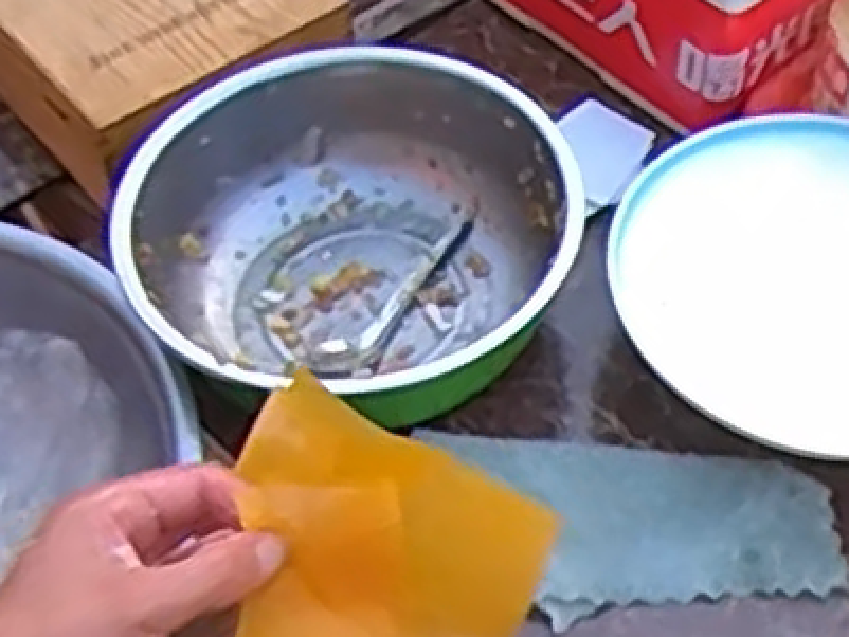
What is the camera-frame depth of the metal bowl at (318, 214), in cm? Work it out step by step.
Edge pixels: (107, 231), (585, 231)
Actual span parallel to the image plane ≈ 29.2 cm
Span in the image = 585 - 107 = 478 px
Focal length ≈ 1340 px
Depth = focal length · actual span / span in the image = 1340 · 29.2 / 478 = 81.9 cm
